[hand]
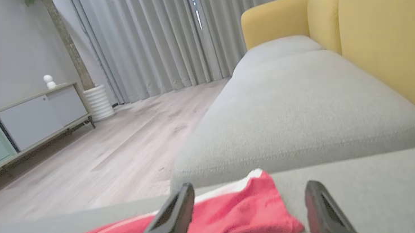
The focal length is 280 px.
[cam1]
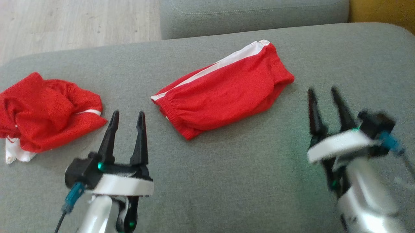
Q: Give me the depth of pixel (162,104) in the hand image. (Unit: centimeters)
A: 328
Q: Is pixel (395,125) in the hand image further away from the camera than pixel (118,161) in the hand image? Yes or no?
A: no
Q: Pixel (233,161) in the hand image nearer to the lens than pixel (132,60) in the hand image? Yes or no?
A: yes
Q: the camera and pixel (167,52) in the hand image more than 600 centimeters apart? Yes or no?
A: no
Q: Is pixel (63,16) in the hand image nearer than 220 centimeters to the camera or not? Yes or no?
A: no
